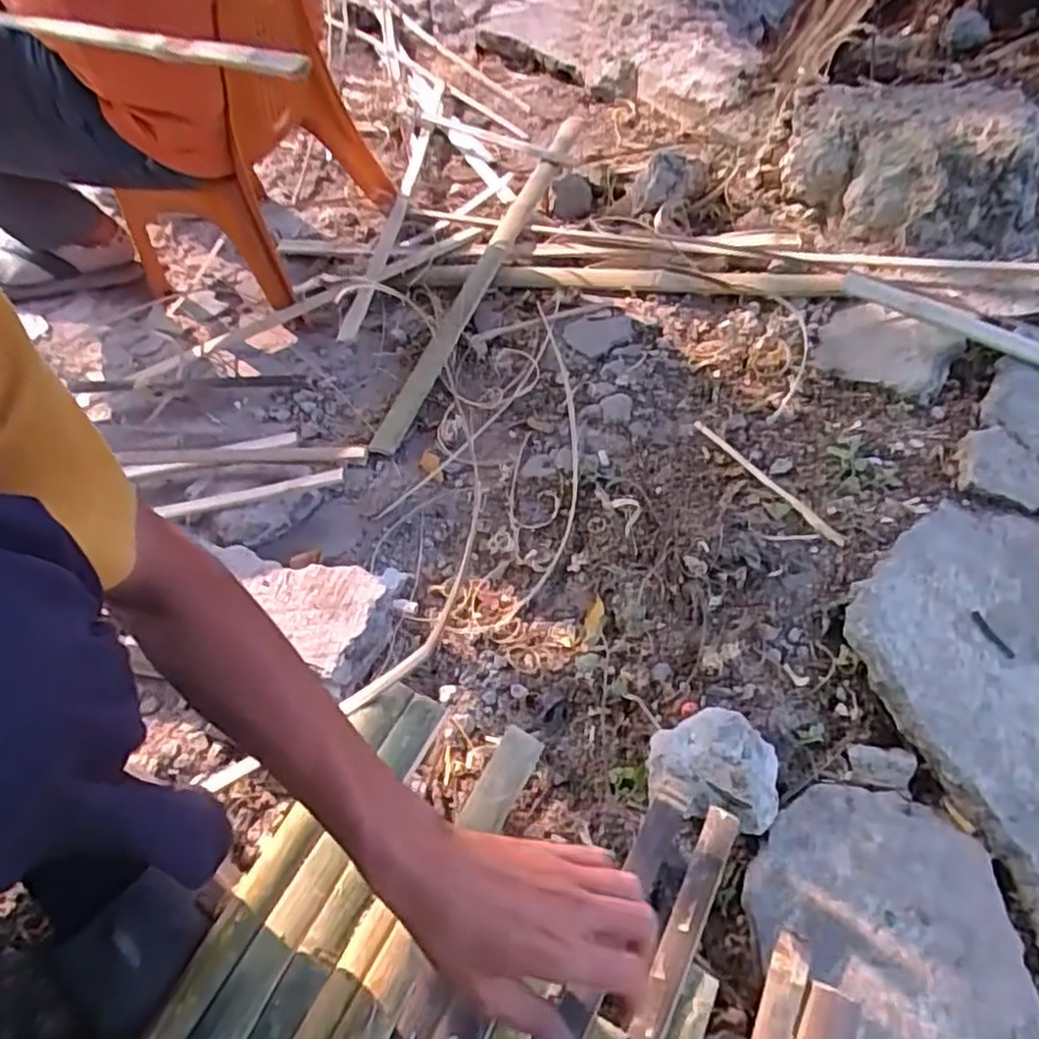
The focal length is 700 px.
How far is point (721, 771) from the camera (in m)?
0.558
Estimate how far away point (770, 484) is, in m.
0.748
